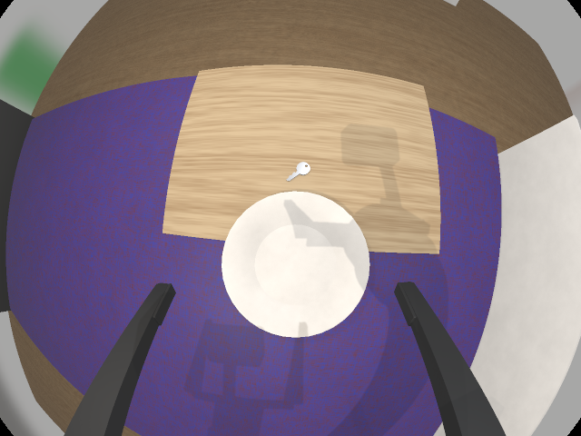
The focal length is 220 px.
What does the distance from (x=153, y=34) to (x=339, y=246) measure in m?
2.52

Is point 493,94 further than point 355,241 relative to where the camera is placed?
Yes

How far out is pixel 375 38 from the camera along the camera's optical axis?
1183mm

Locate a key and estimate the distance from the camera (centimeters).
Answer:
[300,170], 31.4 centimeters

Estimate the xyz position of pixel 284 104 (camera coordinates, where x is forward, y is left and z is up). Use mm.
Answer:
(330, 10, 187)

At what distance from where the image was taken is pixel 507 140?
3.499ft

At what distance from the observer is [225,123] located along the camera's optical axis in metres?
0.33

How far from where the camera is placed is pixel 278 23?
1227mm

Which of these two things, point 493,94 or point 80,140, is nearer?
point 80,140

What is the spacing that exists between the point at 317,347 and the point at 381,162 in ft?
0.99

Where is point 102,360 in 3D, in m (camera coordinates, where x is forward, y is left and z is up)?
(0.298, 0.440, -0.332)

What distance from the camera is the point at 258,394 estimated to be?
0.29 m

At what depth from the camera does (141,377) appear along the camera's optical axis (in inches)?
11.53

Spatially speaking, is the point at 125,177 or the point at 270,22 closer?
the point at 125,177

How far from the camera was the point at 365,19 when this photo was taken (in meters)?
1.21

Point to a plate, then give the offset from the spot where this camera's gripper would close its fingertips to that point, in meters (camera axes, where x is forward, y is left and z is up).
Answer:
(295, 264), offset (0.211, -0.010, -0.033)

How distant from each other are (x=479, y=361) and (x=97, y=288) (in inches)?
34.78

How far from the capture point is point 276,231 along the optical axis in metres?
0.31

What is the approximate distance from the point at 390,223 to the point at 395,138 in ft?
0.47
